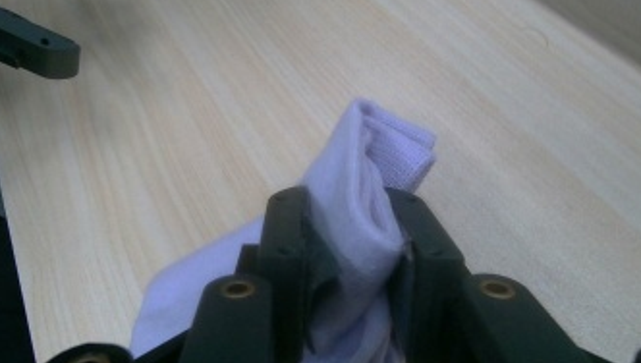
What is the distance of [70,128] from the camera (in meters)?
0.199

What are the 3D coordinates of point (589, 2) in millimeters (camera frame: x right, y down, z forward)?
(96, -64, 154)

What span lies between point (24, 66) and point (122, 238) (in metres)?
0.081

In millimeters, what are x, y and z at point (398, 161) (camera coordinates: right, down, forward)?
(19, -5, 104)

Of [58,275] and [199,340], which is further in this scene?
[58,275]

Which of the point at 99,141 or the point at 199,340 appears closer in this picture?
the point at 199,340

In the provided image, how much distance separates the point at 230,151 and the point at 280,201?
0.084 metres

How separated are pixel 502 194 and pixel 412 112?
4.3cm

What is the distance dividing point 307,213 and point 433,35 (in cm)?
10.9

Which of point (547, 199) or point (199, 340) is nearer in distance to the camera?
point (199, 340)

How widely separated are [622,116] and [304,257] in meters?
0.120

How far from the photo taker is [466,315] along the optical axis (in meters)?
0.065

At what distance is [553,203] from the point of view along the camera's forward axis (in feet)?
0.426

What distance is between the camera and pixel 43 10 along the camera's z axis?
9.65 inches

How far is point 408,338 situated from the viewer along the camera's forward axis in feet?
0.241

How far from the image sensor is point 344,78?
0.169 m

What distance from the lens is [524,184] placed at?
0.134m

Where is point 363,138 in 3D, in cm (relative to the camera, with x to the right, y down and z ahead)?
(1.0, -1.0, 9.7)

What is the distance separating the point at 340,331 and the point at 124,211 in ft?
0.403

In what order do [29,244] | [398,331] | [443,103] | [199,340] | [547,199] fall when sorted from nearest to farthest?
1. [199,340]
2. [398,331]
3. [547,199]
4. [443,103]
5. [29,244]

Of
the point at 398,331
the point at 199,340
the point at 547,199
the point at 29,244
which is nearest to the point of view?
the point at 199,340

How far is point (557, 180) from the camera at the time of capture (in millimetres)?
132

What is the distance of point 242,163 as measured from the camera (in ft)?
0.542
